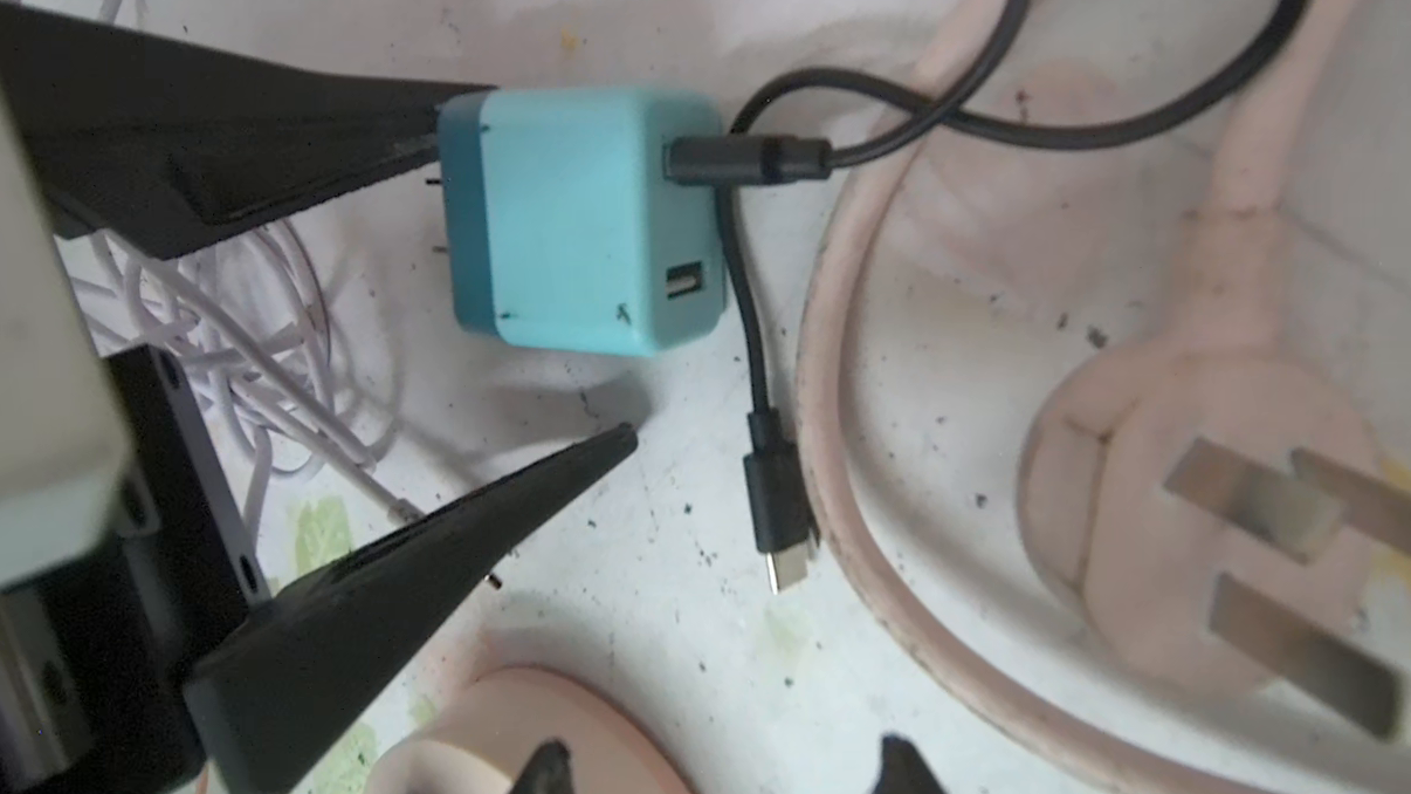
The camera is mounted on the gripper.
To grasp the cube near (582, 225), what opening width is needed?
4.7 centimetres
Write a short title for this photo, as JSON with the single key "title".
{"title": "Gripper beside a light blue USB charger and tangled cables"}
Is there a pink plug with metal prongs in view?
Yes, on the right.
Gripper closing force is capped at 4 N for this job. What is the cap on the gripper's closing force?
The closing force is capped at 4 N.
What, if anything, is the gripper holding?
It isn't holding anything between its open fingers, though the tip of the upper one is at the edge of the light blue charger.
